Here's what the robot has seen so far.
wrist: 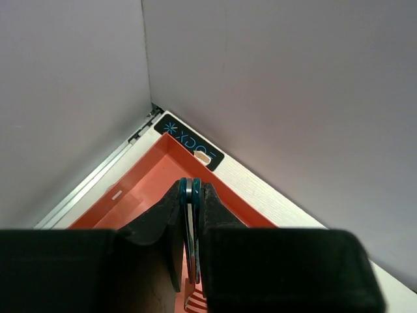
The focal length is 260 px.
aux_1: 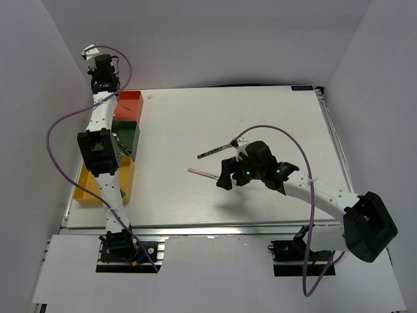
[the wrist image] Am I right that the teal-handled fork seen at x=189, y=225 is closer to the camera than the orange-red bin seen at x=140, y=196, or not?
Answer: Yes
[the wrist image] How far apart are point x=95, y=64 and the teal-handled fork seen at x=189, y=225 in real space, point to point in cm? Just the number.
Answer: 21.2
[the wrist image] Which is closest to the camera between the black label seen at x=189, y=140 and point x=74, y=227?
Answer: point x=74, y=227
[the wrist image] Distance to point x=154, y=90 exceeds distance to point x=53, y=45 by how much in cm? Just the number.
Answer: 18.4
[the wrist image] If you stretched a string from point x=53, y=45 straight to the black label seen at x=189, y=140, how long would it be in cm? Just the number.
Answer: 21.8
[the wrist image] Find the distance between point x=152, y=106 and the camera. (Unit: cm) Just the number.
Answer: 43.6
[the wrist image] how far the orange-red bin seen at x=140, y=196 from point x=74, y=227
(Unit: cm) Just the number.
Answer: 9.0
